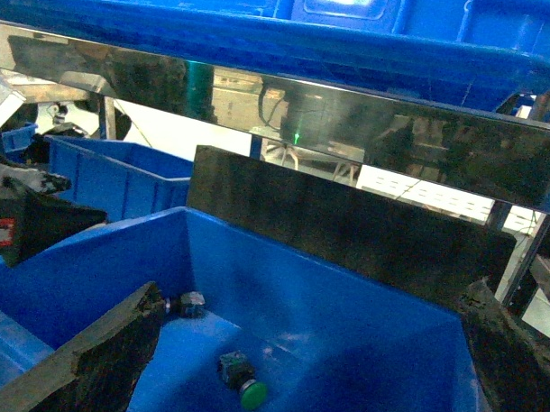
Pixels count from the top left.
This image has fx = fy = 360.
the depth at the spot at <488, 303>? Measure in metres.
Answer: About 0.087 metres from the camera.
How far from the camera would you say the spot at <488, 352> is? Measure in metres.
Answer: 0.085 metres or so.
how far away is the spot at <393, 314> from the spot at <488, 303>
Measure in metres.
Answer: I'd say 0.418 metres.
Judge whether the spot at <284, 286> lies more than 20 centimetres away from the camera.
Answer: yep
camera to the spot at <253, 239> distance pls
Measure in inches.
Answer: I'd estimate 21.9 inches.
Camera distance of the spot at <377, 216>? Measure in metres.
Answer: Roughly 0.486 metres.
